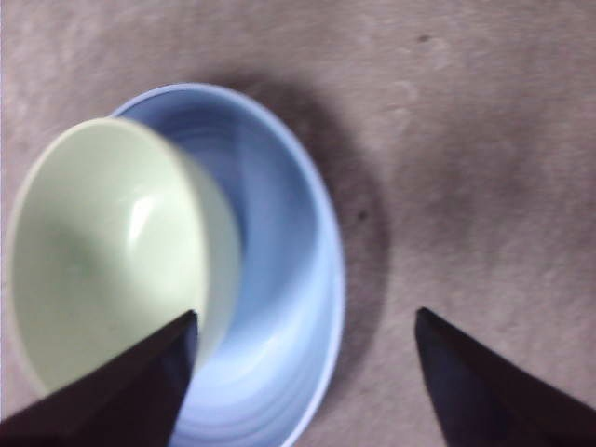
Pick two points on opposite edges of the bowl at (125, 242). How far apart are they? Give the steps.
Real span ~ 12.8 cm
Edge pixels: (8, 267), (237, 227)
Span in the image = sqrt((237 - 8)**2 + (267 - 227)**2) = 232 px
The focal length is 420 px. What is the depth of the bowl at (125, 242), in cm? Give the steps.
Depth = focal length * real span / span in the image = 420 * 12.8 / 232 = 23.2 cm
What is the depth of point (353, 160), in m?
0.193
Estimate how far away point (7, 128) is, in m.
0.326
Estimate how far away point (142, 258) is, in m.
0.248
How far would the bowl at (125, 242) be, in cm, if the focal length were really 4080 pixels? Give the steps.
Depth = focal length * real span / span in the image = 4080 * 12.8 / 232 = 225.1 cm
